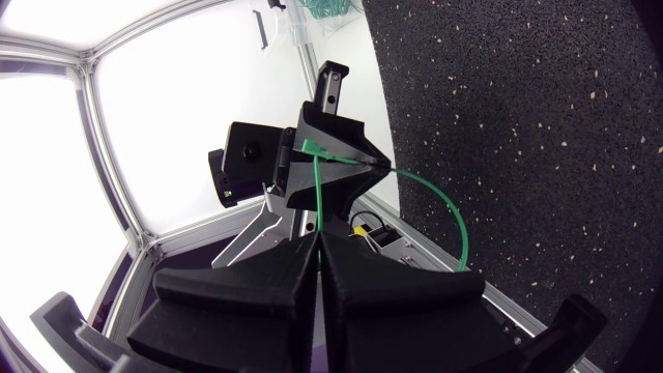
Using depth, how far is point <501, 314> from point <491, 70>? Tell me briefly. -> The actual distance between point <501, 314> and point <491, 70> is close to 31.9 centimetres.
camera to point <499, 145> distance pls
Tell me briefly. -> Point <499, 145> is at a depth of 21.0 centimetres.
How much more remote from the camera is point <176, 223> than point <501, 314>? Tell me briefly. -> The additional distance from the camera to point <176, 223>, beyond point <501, 314>, is 49.4 centimetres.
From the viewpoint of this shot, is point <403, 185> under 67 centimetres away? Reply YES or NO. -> YES.
